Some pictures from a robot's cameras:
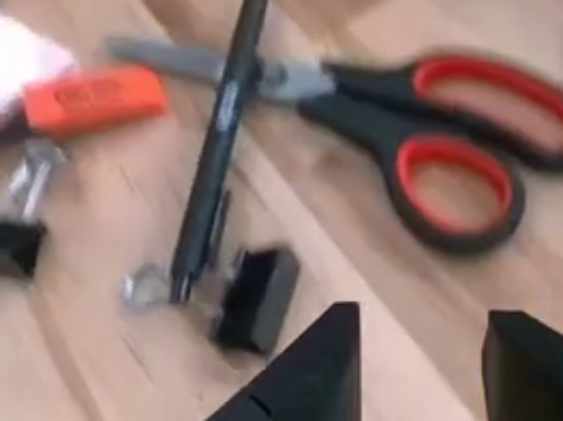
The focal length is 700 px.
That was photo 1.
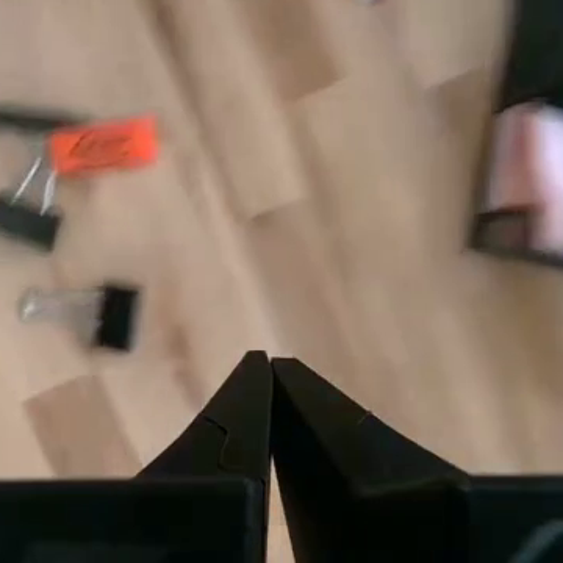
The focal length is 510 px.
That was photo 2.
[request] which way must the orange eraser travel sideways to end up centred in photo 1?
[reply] right
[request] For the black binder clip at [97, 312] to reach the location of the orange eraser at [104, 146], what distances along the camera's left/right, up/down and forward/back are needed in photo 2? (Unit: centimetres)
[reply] 0.5 cm to the right, then 8.1 cm up, then 0.7 cm back
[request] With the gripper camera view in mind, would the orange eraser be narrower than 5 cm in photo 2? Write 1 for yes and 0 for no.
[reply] 1
